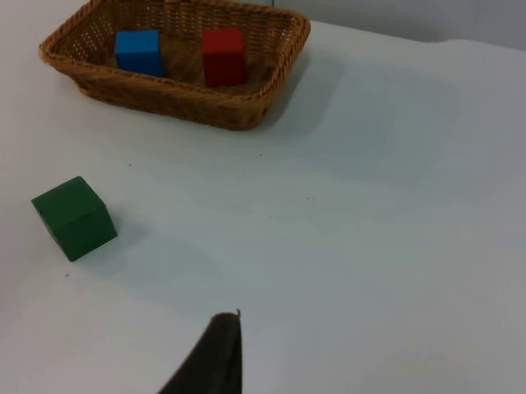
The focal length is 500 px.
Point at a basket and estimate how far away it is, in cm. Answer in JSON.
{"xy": [177, 102], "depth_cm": 57.0}
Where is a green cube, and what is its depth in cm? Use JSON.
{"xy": [75, 217], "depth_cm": 44.5}
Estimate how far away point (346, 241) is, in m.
0.479
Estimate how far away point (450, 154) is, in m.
0.553
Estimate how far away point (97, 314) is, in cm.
43.4
